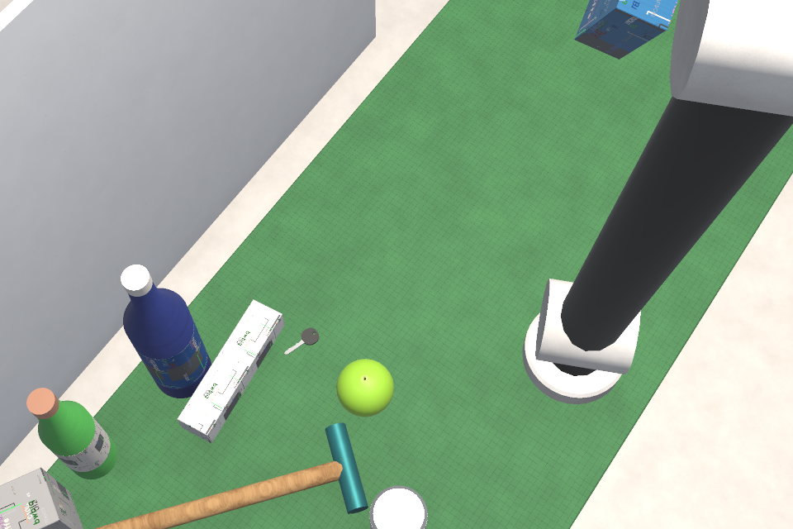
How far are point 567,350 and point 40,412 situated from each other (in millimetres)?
604

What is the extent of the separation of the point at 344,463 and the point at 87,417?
315mm

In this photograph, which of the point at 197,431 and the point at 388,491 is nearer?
the point at 388,491

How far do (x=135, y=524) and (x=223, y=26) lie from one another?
858 millimetres

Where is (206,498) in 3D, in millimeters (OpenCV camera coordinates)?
(-234, 287, 1310)

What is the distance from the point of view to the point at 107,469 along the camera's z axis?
1.33 meters

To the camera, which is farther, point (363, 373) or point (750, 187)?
point (750, 187)

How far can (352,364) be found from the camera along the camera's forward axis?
1.35 m

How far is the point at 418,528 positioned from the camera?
1197 millimetres

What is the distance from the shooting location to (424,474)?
1346mm

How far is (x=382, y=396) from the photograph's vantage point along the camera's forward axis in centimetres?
133.1

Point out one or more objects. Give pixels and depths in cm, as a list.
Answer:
- bottle (163, 334): 120.5 cm
- key (306, 339): 141.8 cm

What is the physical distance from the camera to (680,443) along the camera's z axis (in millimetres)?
1991

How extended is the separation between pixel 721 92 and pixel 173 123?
1.33m

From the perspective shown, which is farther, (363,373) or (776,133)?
(363,373)

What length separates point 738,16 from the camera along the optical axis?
578 mm

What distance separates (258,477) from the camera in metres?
1.34

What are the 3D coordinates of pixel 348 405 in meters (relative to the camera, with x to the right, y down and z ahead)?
(-0.061, 0.177, 1.334)
